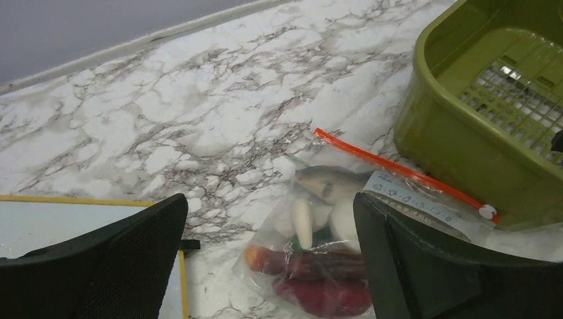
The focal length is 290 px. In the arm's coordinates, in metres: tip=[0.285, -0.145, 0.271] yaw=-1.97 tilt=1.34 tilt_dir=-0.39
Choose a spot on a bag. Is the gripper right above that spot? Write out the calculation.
Bag: at (299, 265)
Going straight down, the gripper lands at: (282, 255)
Offset right in the picture ≈ 0.018 m
Offset up in the picture ≈ -0.012 m
Picture right, in the arm's axes = (cos(yaw), sin(yaw)) = (cos(-1.97), sin(-1.97)) = (-0.389, -0.921)
Picture up, in the arm's axes = (-sin(yaw), cos(yaw)) = (0.921, -0.389)
Move = offset right · picture right + offset up · picture up = 0.018 · (-0.389, -0.921) + (-0.012) · (0.921, -0.389) = (-0.018, -0.012) m
Goal = tip + move = (0.285, -0.145) + (-0.018, -0.012) = (0.267, -0.157) m
Distance to move = √((-0.018)² + (-0.012)²) = 0.022 m
Lined up (within 0.02 m)? 0.022 ≥ 0.02, so no
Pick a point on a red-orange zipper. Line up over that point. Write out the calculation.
Red-orange zipper: at (413, 175)
Going straight down, the gripper lands at: (282, 255)
Offset right in the picture ≈ 0.179 m
Offset up in the picture ≈ 0.108 m
Picture right, in the arm's axes = (cos(yaw), sin(yaw)) = (cos(-1.97), sin(-1.97)) = (-0.389, -0.921)
Picture up, in the arm's axes = (-sin(yaw), cos(yaw)) = (0.921, -0.389)
Move = offset right · picture right + offset up · picture up = 0.179 · (-0.389, -0.921) + 0.108 · (0.921, -0.389) = (0.030, -0.207) m
Goal = tip + move = (0.285, -0.145) + (0.030, -0.207) = (0.315, -0.352) m
Distance to move = √(0.030² + (-0.207)²) = 0.209 m
Lined up already (within 0.02 m)? 0.209 ≥ 0.02, so no
